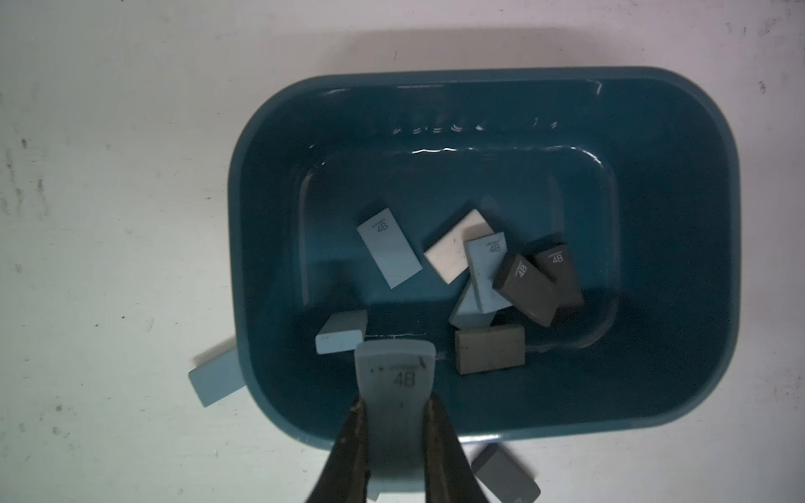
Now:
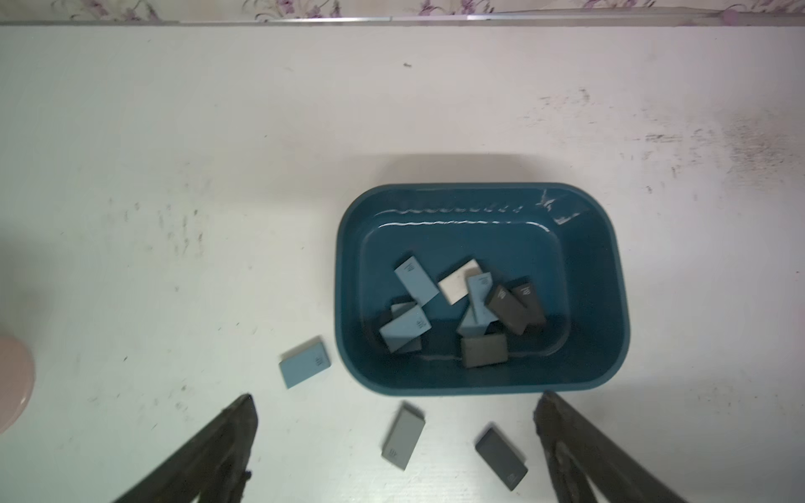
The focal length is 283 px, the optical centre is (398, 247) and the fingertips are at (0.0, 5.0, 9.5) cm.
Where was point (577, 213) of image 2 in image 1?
[654, 126]
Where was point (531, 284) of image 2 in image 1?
[564, 247]
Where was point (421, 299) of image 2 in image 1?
[396, 276]
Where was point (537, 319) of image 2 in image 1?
[571, 299]
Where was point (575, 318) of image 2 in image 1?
[625, 293]
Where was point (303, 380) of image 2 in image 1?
[225, 395]
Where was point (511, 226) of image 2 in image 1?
[539, 153]
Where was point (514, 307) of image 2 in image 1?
[538, 286]
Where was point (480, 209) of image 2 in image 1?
[492, 126]
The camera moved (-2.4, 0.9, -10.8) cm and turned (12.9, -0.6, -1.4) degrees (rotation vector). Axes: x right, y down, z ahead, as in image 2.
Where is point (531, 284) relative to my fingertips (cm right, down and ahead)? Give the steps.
In image 1: (564, 247)
Lens distortion: small
With the camera's turn undone = (564, 247) rotated by (-12.9, 0.6, 1.4) degrees = (572, 316)
Parallax in x = 572 - 531 = 41 px
Pixels from centre = 572 - 398 = 174 px
Depth = (focal length * move right - pixels from centre * move ahead) / parallax = (283 * (-2.4) - 174 * (-10.8)) / 41 = (-679.2 - (-1879.2)) / 41 = 1200 / 41 = 29.3 cm
Right of the camera: about 13.8 cm
Down from the camera: about 3.5 cm
From the fingertips = (right, down, depth) - fingertips = (13.8, 3.5, 29.3) - (0.0, 5.0, 9.5) = (13.8, -1.5, 19.8) cm
Between the fingers? no
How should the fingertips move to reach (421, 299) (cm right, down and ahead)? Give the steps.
In image 1: (396, 276)
Lens distortion: small
With the camera's turn undone = (396, 276) rotated by (-12.9, 0.6, 1.4) degrees = (397, 343)
Parallax in y = 343 - 299 = 44 px
Pixels from centre = 343 - 247 = 96 px
Depth = (focal length * move down - pixels from centre * move ahead) / parallax = (283 * 0.9 - 96 * (-10.8)) / 44 = (254.7 - (-1036.8)) / 44 = 1291.5 / 44 = 29.4 cm
Right of the camera: about 2.4 cm
Down from the camera: about 5.0 cm
From the fingertips = (right, down, depth) - fingertips = (2.4, 5.0, 29.4) - (0.0, 5.0, 9.5) = (2.4, 0.0, 19.9) cm
Between the fingers? no
